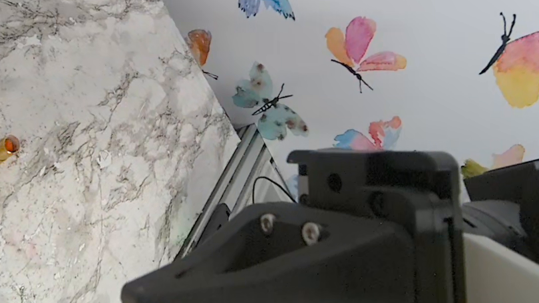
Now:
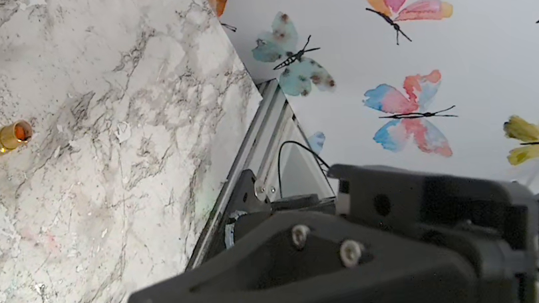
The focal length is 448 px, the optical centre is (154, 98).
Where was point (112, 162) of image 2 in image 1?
[93, 184]
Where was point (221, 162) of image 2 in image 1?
[197, 195]
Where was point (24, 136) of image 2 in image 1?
[13, 148]
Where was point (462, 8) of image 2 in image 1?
[414, 60]
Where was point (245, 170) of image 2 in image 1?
[220, 204]
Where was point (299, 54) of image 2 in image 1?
[275, 100]
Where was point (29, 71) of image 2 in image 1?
[22, 100]
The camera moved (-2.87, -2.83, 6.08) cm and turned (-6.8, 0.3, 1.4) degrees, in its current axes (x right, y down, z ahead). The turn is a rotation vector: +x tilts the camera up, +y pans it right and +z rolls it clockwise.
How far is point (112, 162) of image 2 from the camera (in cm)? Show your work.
Same point in image 1: (93, 184)
Lens distortion: small, but non-square pixels can throw off triangulation
Depth by eye ≈ 45.9 cm
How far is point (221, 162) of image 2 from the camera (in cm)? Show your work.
Same point in image 1: (197, 195)
Lens distortion: small, but non-square pixels can throw off triangulation
Depth by eye ≈ 60.4 cm
